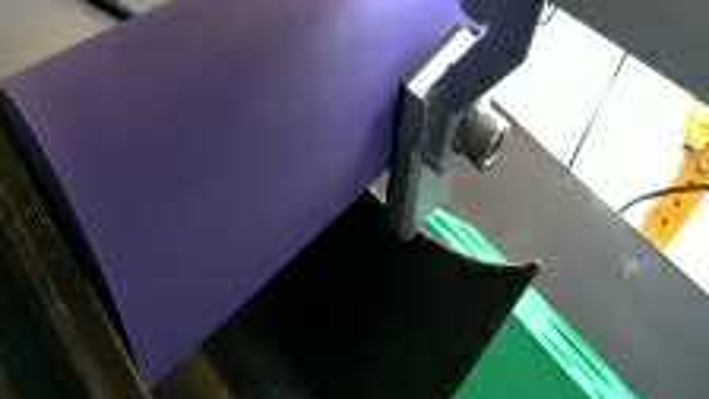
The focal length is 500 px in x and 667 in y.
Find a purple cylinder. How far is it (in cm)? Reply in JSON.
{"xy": [191, 147], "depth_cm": 8.7}
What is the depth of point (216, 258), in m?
0.09
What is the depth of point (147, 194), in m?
0.08
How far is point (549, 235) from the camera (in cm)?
52.7
